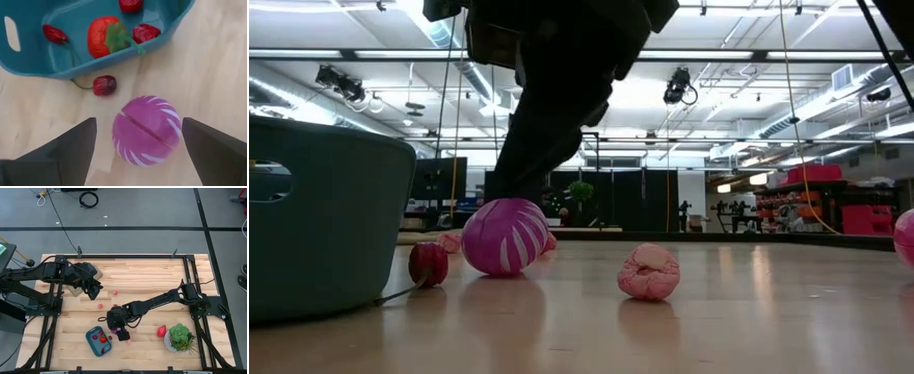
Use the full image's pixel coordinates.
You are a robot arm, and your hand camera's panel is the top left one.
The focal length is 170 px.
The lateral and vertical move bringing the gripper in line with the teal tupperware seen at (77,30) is 6.5 centimeters left and 5.7 centimeters up.
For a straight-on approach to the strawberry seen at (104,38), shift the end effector 3.0 centimeters left and 5.0 centimeters up.
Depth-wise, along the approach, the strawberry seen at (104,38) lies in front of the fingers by 5.7 centimeters.
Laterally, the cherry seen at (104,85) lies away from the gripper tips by 3.1 centimeters left.
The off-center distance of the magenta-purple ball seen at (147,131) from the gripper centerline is 0.4 centimeters right.
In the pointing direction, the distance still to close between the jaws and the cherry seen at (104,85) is 5.0 centimeters.
